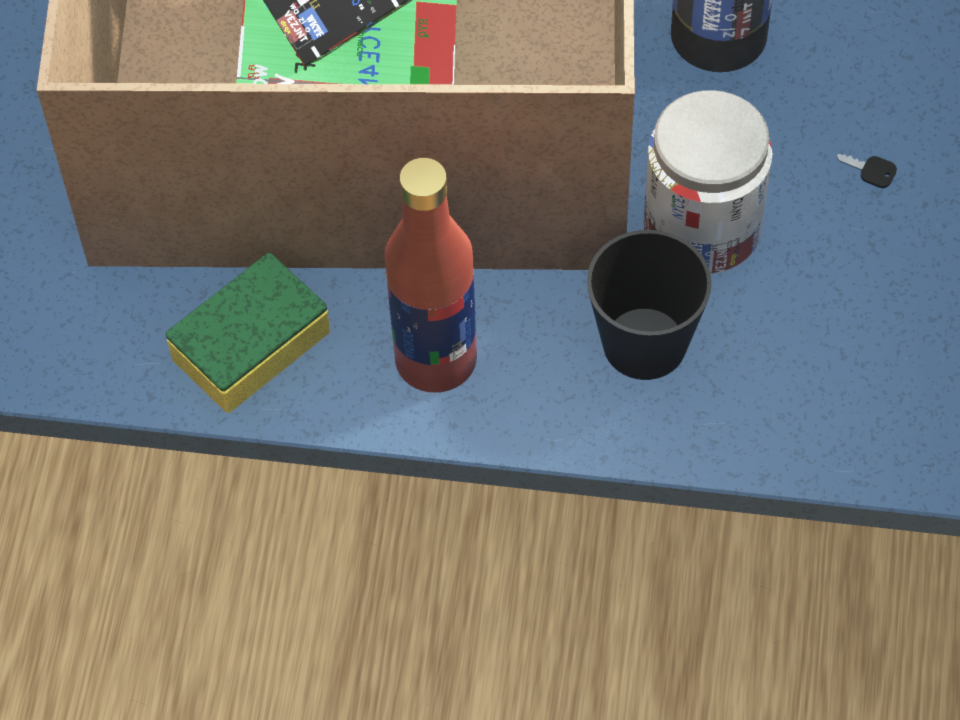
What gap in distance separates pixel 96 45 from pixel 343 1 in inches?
7.92

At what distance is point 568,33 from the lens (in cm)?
195.2

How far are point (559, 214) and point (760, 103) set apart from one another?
0.754 feet

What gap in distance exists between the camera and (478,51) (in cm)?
194.5

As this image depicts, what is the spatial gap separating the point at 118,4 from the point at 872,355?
25.37 inches

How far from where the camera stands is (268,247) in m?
1.827

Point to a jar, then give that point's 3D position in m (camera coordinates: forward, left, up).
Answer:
(709, 176), at (1.738, -0.161, 0.128)

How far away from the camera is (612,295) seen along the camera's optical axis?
70.64 inches

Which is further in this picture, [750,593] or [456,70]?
[750,593]

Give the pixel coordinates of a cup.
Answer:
(647, 299)

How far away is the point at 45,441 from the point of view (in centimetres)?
263.2

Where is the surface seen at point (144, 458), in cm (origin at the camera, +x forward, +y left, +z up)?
(261.9, 35.4, -10.4)

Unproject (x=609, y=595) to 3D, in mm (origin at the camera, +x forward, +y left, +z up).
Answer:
(2528, -132, -240)

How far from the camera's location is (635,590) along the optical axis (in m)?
2.531

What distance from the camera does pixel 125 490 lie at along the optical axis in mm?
2601

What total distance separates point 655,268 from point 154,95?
381 millimetres

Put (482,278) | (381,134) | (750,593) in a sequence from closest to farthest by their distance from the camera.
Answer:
(381,134) < (482,278) < (750,593)

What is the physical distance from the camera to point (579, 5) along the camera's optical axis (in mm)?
1965

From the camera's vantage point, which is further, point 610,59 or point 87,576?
point 87,576
